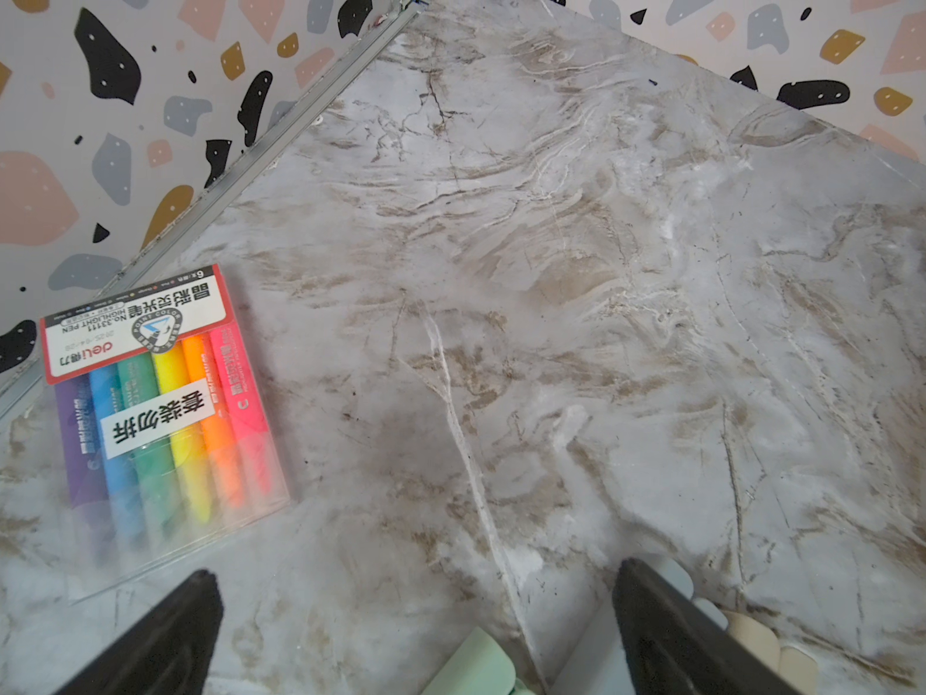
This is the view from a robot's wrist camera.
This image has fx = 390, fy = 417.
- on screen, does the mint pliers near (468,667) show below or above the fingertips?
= Below
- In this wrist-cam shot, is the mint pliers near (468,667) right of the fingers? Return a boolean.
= True
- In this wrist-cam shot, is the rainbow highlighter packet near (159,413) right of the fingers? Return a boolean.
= False
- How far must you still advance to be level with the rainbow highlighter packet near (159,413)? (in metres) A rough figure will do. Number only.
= 0.10
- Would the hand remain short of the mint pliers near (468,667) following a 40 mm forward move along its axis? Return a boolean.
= False
